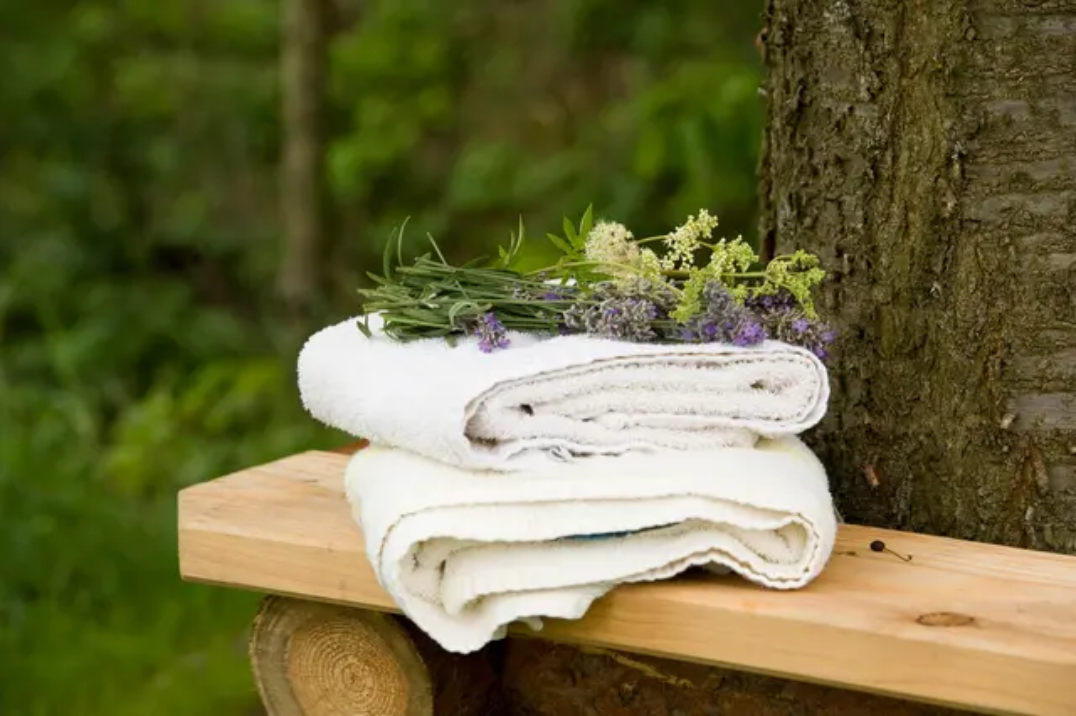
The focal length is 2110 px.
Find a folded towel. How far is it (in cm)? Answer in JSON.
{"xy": [555, 397], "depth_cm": 127.3}
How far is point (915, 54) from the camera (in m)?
1.37
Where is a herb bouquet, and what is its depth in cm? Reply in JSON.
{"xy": [609, 289], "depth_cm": 136.4}
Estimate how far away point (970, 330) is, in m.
1.37
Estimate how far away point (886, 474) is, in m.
1.43
